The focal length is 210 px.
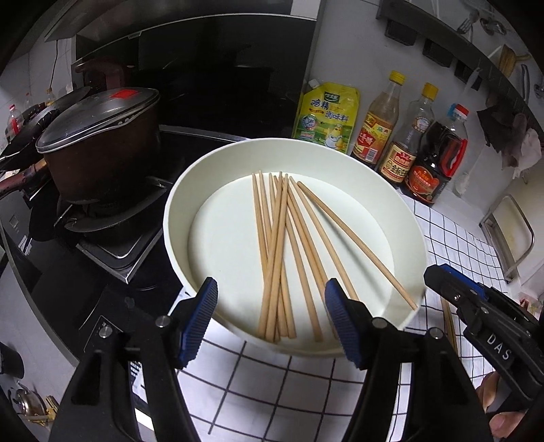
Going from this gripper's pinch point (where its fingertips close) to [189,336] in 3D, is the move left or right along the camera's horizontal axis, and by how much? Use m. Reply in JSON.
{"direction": "left", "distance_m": 0.033}

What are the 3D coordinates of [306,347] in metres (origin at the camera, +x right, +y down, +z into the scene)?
(0.031, 0.107, 0.163)

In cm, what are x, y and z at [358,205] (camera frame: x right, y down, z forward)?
(13.8, -3.6, 30.8)

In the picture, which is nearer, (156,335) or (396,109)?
(156,335)

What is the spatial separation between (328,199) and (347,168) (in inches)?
2.28

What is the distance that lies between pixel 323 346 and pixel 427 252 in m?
0.155

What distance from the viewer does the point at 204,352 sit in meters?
0.165

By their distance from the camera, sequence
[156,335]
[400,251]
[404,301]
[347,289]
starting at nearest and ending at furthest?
[156,335] → [404,301] → [347,289] → [400,251]

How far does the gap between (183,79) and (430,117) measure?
0.543 metres

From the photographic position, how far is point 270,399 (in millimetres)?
144

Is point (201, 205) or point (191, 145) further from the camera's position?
point (191, 145)

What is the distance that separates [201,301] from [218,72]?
0.444 metres

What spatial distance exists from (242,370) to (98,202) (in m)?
0.255

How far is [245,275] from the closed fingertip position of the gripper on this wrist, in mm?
82

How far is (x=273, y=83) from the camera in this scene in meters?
0.334

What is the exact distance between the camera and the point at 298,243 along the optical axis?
241 mm

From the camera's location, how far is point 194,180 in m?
0.229

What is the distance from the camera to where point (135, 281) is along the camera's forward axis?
0.663ft

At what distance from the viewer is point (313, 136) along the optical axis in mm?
427

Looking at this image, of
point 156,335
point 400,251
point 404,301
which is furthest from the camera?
point 400,251

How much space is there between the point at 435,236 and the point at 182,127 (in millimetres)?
642

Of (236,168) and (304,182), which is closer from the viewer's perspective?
(236,168)

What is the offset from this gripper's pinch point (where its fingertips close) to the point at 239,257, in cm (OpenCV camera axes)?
(-3.4, -0.4, 9.0)

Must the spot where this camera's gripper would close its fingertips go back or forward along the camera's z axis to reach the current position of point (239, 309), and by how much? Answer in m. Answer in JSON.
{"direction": "forward", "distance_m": 0.052}

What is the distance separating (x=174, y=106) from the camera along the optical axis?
0.415 meters

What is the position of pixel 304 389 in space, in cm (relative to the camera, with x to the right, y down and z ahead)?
(3.2, 15.5, 15.4)

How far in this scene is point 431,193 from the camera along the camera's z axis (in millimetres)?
356
